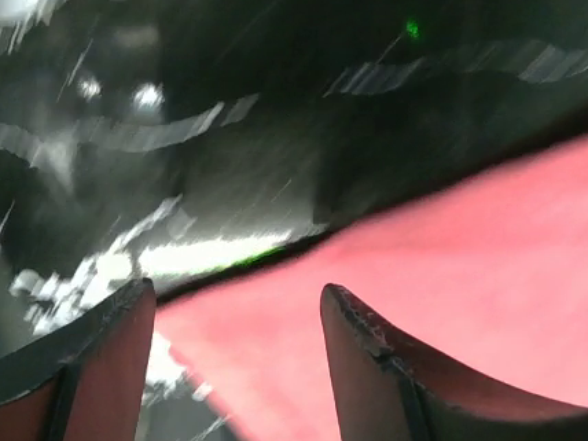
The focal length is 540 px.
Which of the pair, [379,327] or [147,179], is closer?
[379,327]

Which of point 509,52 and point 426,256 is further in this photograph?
point 426,256

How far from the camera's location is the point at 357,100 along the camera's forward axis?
0.474 ft

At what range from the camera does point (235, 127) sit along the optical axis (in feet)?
0.482

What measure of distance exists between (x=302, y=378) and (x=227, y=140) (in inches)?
3.78

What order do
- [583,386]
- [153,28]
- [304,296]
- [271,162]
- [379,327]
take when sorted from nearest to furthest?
[379,327]
[153,28]
[271,162]
[304,296]
[583,386]

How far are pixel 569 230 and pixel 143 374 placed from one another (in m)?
0.127

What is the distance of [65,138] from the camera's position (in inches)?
5.76

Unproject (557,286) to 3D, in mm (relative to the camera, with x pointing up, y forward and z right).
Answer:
(-21, 174, 81)

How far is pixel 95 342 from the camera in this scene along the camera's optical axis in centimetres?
9.4

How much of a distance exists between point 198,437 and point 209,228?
0.105 metres

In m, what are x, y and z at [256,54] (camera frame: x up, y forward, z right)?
(0.042, 0.137, -0.010)

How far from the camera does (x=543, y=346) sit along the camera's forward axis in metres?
0.188

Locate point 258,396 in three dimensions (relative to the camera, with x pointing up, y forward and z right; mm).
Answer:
(-67, 202, -14)

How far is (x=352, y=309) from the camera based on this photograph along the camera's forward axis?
123 mm

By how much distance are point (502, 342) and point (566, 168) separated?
0.063 m

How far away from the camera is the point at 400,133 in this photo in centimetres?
15.0

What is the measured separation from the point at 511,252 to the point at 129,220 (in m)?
0.116

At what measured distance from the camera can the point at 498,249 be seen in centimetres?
16.7

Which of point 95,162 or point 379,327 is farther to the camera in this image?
point 95,162

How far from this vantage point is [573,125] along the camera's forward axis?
0.150 meters

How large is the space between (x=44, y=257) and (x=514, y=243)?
14.7cm

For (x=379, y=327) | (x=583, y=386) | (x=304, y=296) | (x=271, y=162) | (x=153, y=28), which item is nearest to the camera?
(x=379, y=327)
